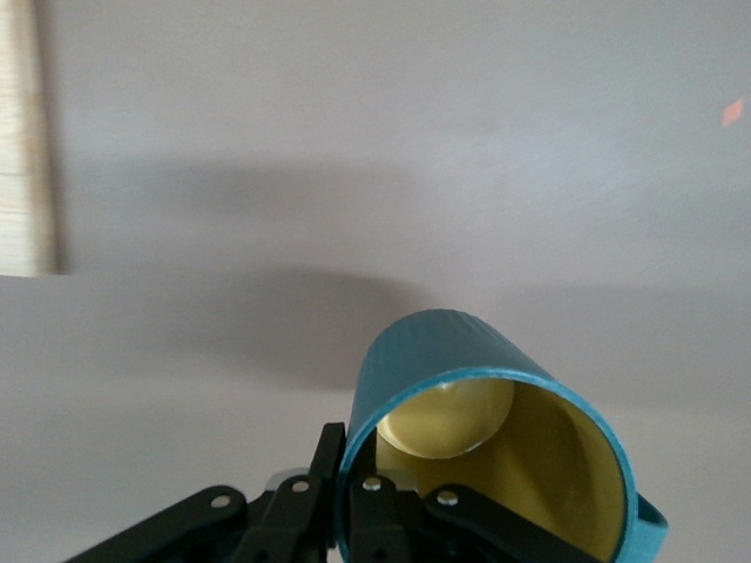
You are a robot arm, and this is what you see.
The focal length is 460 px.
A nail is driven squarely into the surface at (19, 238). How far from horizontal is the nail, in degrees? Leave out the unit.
86
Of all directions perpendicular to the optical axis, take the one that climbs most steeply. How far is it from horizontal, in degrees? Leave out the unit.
13
